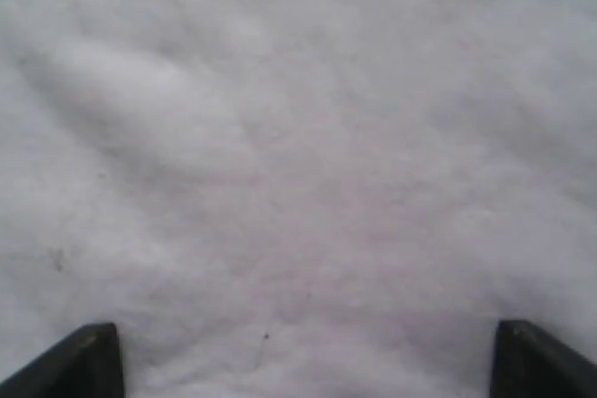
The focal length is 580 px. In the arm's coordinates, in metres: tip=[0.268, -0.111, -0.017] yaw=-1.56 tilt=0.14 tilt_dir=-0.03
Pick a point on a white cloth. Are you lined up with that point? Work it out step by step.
White cloth: at (303, 167)
Where the gripper would land: (310, 362)
Gap right in the image ≈ -0.002 m
Gap up in the image ≈ 0.040 m
Image right, in the arm's axes = (cos(yaw), sin(yaw)) = (cos(-1.56), sin(-1.56)) = (0.011, -1.000)
Image up, in the arm's axes = (-sin(yaw), cos(yaw)) = (1.000, 0.011)
Move = gap right × image right + gap up × image up = -0.002 × (0.011, -1.000) + 0.040 × (1.000, 0.011) = (0.040, 0.002) m
New position = tip + move = (0.268, -0.111) + (0.040, 0.002) = (0.308, -0.109) m
Distance to move = √(0.040² + 0.002²) = 0.040 m
Lined up (within 0.02 m)? 0.040 ≥ 0.02, so no
